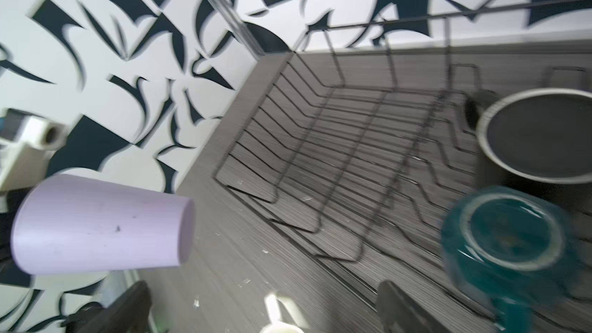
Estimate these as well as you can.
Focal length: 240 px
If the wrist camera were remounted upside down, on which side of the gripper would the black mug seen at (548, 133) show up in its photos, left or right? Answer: left
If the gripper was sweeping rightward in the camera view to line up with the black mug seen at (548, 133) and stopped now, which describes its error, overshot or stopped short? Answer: stopped short
